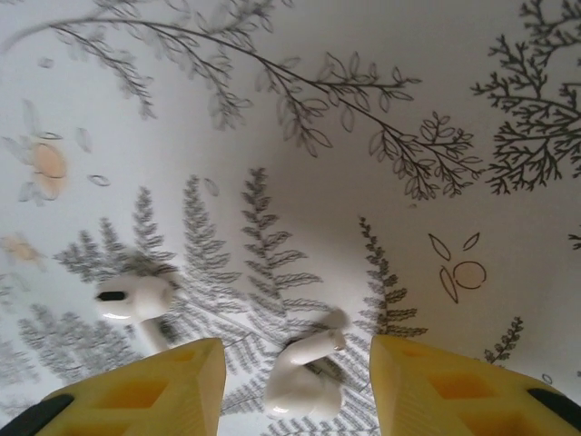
Q: From the viewpoint of this shot, is the spot at pixel <360, 13> under 3.7 cm away? (Y/N)
A: N
Q: how far is the spot at pixel <370, 167> from the earbud at <301, 382> in real life
In centimetres, please.
A: 6.4 cm
Q: The earbud at <301, 382> — depth in centimetres?
A: 10.1 cm
Q: Can you estimate how far the spot at pixel <482, 315> is from the spot at pixel <455, 309> in centimetres?
A: 0.6 cm
Q: In the actual world, the spot at pixel <418, 229> is how far from the spot at pixel <360, 13> in centimetres?
A: 4.8 cm
Q: Please report the distance between the lens and the spot at pixel <83, 71>. In centimetres, please.
A: 9.5 cm
Q: Distance of the spot at pixel <482, 315> from camera < 20 cm? (Y/N)
A: Y
Q: Tell me the distance between the spot at pixel <403, 73> and the spot at pixel <83, 71>. In centimetres, please.
A: 8.3 cm
